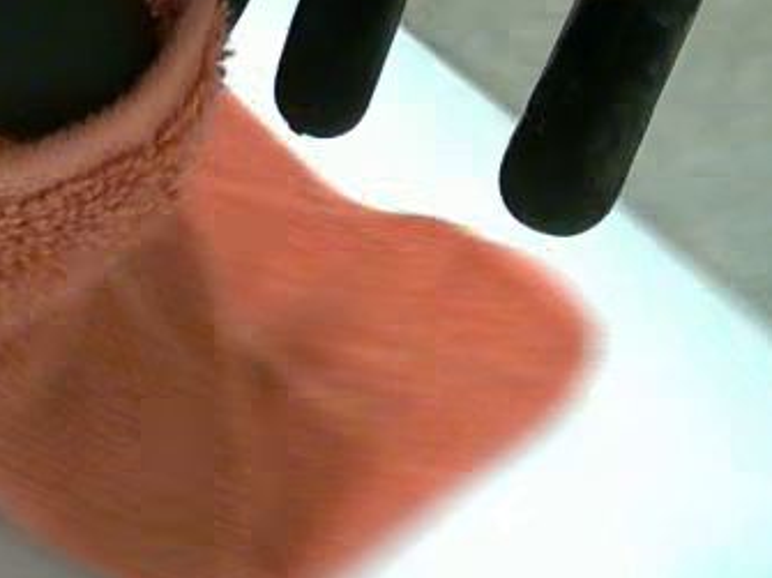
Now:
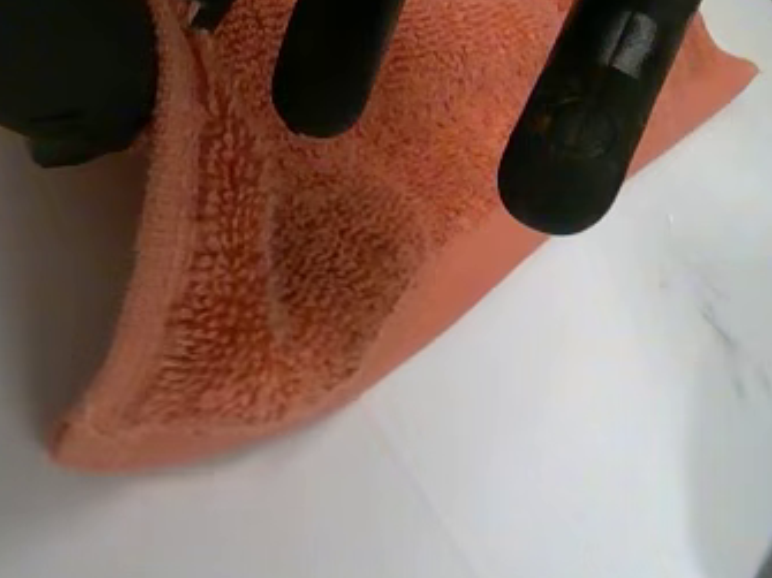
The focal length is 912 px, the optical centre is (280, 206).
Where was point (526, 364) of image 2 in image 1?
out of view
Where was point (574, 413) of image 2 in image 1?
out of view
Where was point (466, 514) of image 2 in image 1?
out of view
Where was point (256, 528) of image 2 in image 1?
out of view
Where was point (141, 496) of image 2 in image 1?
out of view
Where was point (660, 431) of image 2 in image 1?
out of view
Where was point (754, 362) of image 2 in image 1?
out of view
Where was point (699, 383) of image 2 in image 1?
out of view
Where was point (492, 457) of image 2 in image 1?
out of view
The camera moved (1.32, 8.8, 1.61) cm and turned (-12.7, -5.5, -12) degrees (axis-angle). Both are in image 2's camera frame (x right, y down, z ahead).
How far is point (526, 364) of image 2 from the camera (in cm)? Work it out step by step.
Same point in image 1: out of view, so can't triangulate
Depth ≈ 21.9 cm
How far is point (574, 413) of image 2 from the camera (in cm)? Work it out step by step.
Same point in image 1: out of view, so can't triangulate
Depth ≈ 22.1 cm
